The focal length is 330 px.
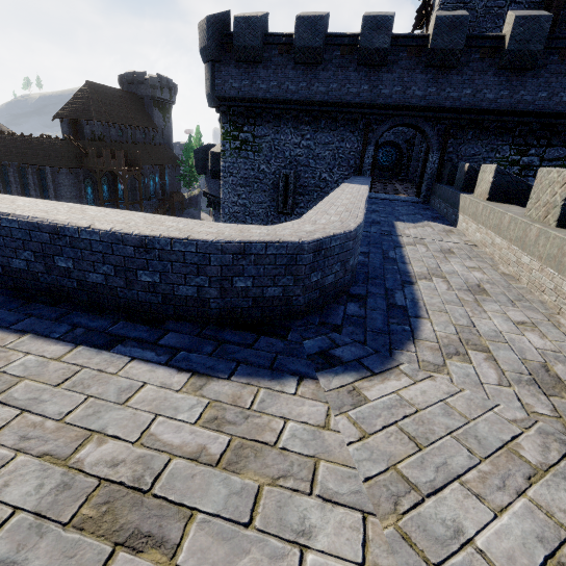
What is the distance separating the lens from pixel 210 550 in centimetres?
176

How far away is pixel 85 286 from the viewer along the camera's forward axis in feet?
13.2

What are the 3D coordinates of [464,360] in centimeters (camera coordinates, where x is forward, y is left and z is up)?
(362, -198, -84)

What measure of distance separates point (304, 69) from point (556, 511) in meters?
18.2

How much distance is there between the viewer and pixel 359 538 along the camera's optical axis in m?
1.85

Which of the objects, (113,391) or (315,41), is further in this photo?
(315,41)

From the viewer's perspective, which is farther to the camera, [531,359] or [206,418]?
[531,359]

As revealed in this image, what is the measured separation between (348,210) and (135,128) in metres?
61.1

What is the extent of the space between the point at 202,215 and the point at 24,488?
263 feet

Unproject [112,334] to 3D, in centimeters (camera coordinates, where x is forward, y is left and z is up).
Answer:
(361, 183, -55)

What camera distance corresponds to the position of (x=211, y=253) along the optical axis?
11.8ft

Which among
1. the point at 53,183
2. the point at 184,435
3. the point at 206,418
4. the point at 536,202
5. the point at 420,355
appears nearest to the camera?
the point at 184,435

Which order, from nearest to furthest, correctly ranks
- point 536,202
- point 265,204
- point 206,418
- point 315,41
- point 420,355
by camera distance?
point 206,418, point 420,355, point 536,202, point 315,41, point 265,204

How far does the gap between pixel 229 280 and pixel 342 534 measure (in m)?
2.54

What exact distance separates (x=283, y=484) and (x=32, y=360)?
253 centimetres

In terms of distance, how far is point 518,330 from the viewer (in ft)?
14.1

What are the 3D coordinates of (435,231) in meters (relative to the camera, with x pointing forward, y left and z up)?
(10.08, -4.66, 1.58)

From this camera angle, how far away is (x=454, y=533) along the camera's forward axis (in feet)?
6.28

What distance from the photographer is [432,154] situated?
16148 millimetres

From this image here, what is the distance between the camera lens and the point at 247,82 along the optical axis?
55.1ft

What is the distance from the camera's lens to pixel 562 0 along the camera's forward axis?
15.3 meters

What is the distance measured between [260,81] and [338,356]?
675 inches
